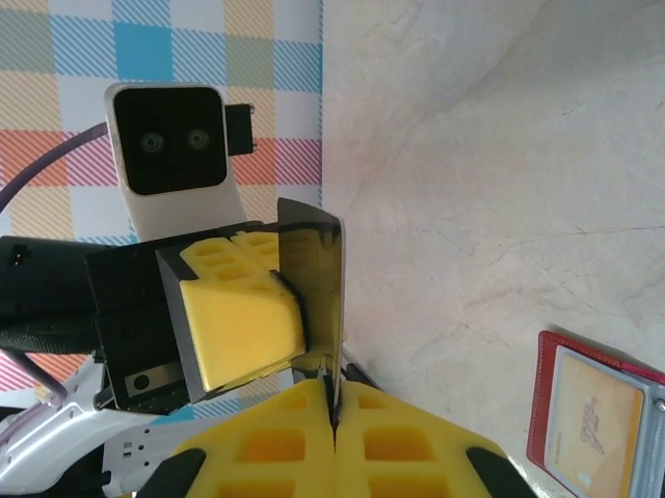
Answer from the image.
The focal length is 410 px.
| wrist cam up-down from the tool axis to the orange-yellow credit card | Down by 12.3 cm. |
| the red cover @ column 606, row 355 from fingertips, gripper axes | Right by 17.0 cm, then down by 9.6 cm, then forward by 12.8 cm. |
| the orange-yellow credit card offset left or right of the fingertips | Right by 16.4 cm. |
